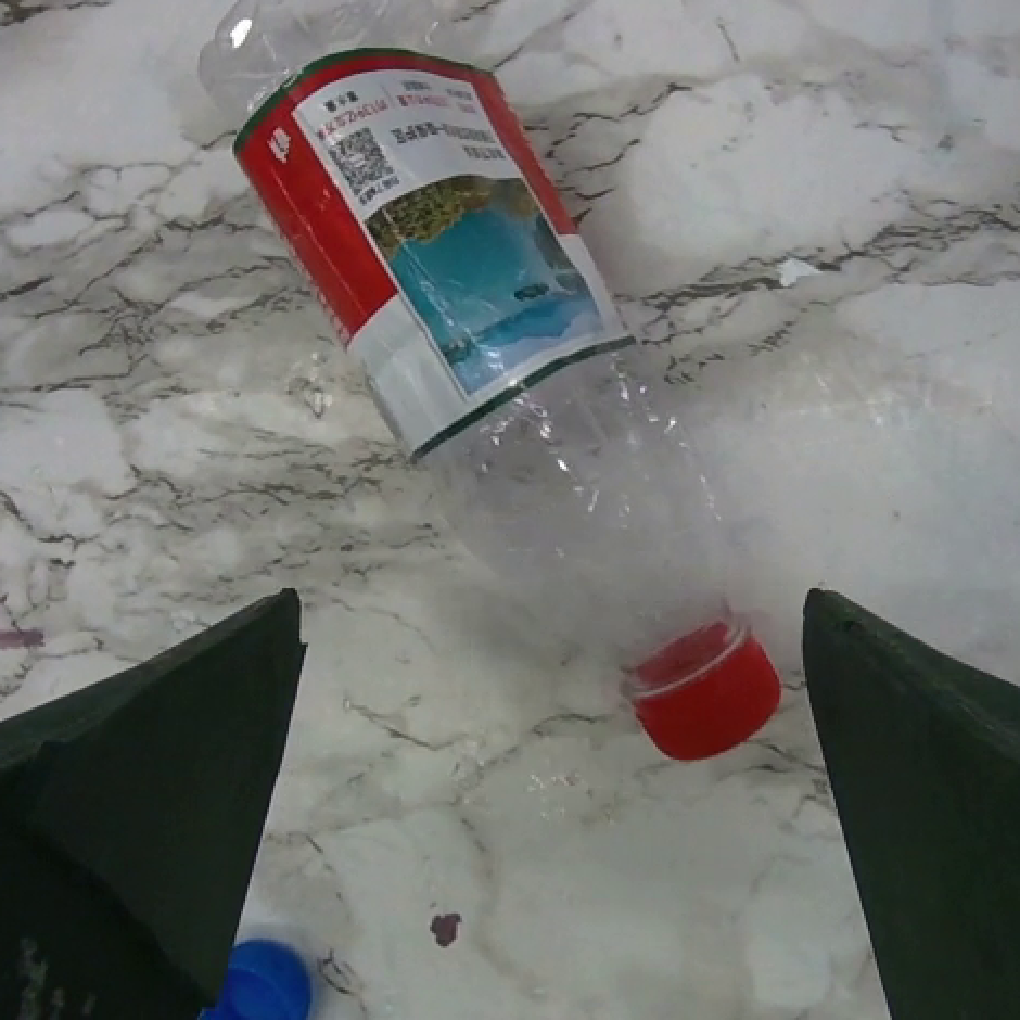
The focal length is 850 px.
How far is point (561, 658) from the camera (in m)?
0.21
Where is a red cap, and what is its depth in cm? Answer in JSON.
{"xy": [721, 693], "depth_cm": 17.9}
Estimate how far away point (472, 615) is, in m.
0.21
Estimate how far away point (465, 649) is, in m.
0.22
